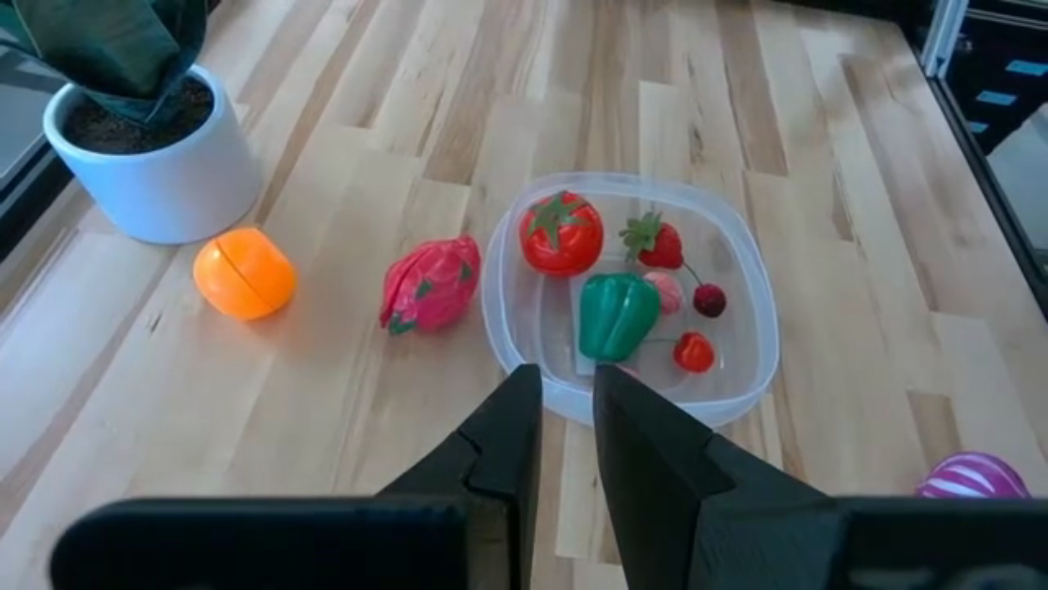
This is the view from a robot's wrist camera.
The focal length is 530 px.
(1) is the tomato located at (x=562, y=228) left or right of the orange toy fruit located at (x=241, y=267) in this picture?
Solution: right
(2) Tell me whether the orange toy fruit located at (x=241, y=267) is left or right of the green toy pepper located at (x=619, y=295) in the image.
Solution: left
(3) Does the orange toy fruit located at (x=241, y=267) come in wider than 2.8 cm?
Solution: yep
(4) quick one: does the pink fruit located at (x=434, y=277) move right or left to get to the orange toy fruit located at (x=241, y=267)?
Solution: left
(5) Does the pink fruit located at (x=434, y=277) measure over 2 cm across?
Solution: yep
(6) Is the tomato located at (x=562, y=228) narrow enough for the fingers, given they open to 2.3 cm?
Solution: nope
